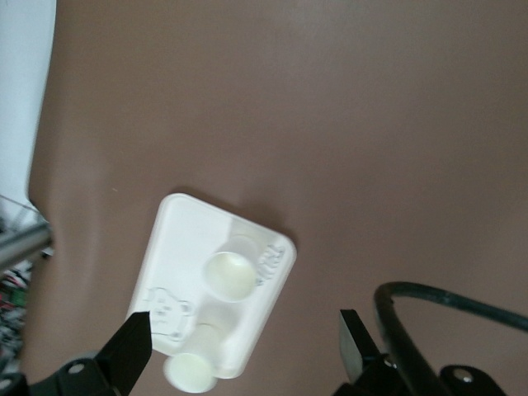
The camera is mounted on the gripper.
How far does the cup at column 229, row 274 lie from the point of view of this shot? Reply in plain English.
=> Roughly 0.468 meters from the viewpoint.
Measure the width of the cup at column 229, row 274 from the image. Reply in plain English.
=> My estimate is 0.071 meters.
